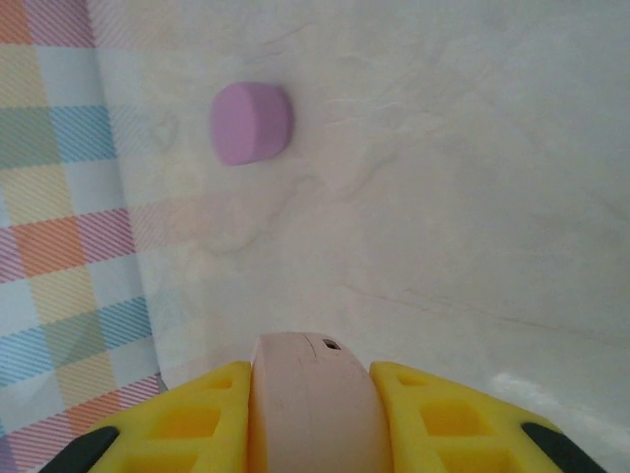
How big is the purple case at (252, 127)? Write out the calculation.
True size ≈ 4.0 cm
Edges: (252, 82), (252, 162)
Size in the image = 162 - 82 = 80 px
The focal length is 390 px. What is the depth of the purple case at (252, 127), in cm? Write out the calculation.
Depth = focal length × true size / size in the image = 390 × 4.0 / 80 = 19.5 cm
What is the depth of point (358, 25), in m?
0.153
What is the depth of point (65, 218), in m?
0.643
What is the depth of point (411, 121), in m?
0.143
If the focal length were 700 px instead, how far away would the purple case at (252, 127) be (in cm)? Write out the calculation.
Depth = focal length × true size / size in the image = 700 × 4.0 / 80 = 35.0 cm
